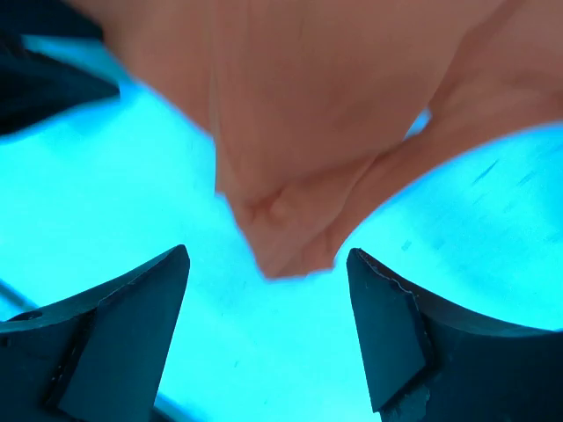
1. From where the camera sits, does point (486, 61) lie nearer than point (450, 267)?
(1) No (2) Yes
2
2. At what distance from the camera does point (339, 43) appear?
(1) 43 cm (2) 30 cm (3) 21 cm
3
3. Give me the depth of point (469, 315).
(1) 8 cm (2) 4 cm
1
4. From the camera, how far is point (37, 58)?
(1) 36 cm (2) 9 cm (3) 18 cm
3
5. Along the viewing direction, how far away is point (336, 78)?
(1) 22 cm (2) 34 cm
1
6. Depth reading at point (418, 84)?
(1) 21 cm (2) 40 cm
1
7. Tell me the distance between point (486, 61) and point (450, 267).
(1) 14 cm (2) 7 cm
1
